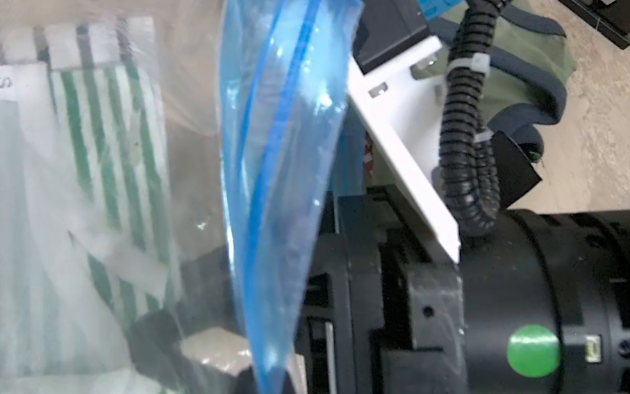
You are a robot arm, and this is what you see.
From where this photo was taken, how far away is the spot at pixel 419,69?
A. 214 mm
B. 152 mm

B

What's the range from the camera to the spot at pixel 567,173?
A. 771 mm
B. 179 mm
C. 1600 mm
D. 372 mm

D

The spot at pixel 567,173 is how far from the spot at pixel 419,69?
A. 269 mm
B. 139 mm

A

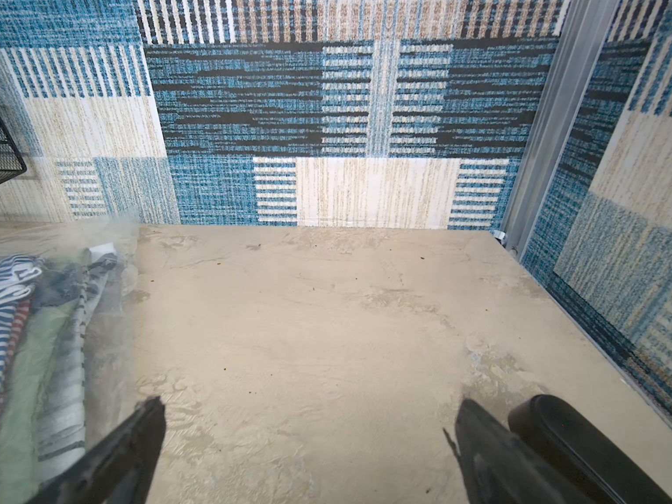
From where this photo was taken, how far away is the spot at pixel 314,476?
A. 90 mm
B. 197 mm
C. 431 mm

B

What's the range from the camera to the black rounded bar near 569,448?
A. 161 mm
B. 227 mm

A

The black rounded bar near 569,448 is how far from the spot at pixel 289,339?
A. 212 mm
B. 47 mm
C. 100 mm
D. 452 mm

A

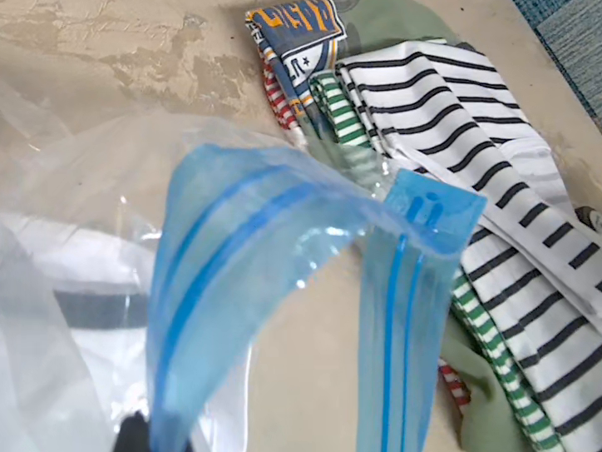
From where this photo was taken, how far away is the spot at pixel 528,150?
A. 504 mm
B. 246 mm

A

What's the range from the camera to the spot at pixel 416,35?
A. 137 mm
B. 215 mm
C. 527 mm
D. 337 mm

C

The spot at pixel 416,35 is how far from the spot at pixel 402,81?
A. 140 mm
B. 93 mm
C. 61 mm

B

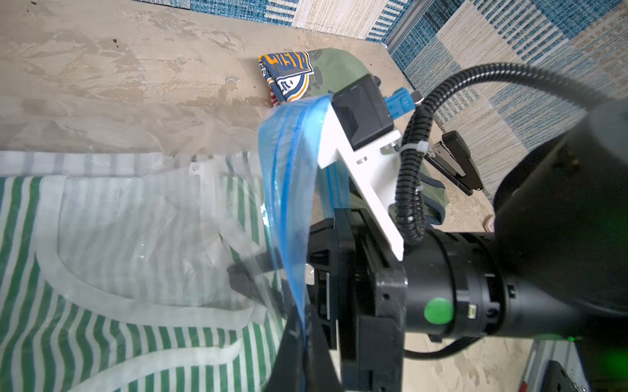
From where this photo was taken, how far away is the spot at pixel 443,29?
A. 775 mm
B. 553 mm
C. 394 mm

B

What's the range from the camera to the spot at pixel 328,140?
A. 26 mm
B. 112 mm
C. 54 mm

B

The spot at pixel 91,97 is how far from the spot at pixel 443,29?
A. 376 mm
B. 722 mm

B

